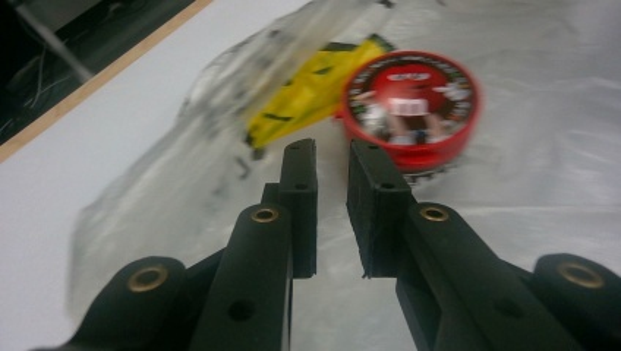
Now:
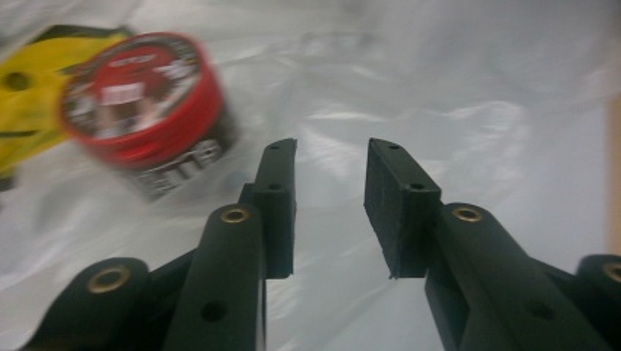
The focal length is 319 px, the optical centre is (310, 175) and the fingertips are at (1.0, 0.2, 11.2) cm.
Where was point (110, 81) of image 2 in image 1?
[393, 93]
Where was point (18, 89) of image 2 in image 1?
[287, 84]
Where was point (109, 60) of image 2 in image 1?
[384, 73]
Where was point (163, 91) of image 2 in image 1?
[446, 110]
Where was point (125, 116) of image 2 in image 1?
[415, 128]
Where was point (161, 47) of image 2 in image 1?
[431, 68]
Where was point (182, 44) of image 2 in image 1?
[450, 67]
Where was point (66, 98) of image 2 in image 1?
[352, 102]
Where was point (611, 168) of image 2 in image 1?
out of view
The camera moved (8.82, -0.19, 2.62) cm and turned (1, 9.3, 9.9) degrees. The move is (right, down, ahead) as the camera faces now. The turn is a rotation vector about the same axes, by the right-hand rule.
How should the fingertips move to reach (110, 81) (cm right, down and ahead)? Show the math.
Match in image 1: (393, 93)
Lens distortion: small
With the camera's turn undone = (393, 93) rotated by (-1, -9.3, -9.9) degrees = (325, 93)
Disparity in x = 325 − 110 = 215 px
Pixels from centre = 325 − 310 = 15 px
Depth = (focal length × move right − pixels from centre × move ahead) ÷ disparity = (319 × 8.82 − 15 × 2.62) ÷ 215 = (2813.58 − 39.3) ÷ 215 = 2774.28 ÷ 215 = 12.9 cm
Right of the camera = (x − centre x) × depth ÷ focal length = (110 − 310) × 12.9 ÷ 319 = -8.1 cm
Down from the camera = (y − centre y) × depth ÷ focal length = (81 − 175) × 12.9 ÷ 319 = -3.8 cm
From the fingertips = (right, down, depth) − fingertips = (-8.1, -3.8, 12.9) − (1.0, 0.2, 11.2) = (-9.1, -4.0, 1.7) cm
Between the fingers? no
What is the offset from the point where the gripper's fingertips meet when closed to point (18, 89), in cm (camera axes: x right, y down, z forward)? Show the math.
Match in image 1: (287, 84)
Lens distortion: small
With the camera's turn undone = (287, 84) rotated by (-1, -9.3, -9.9) degrees = (219, 97)
Disparity in x = 219 − 18 = 201 px
Pixels from centre = 219 − 310 = -91 px
Depth = (focal length × move right − pixels from centre × move ahead) ÷ disparity = (319 × 8.82 − (-91) × 2.62) ÷ 201 = (2813.58 − (-238.42)) ÷ 201 = 3052 ÷ 201 = 15.2 cm
Right of the camera ≈ -14.1 cm
Down from the camera ≈ -4.1 cm
From the fingertips = (right, down, depth) − fingertips = (-14.1, -4.1, 15.2) − (1.0, 0.2, 11.2) = (-15.1, -4.3, 4.0) cm
Between the fingers? no
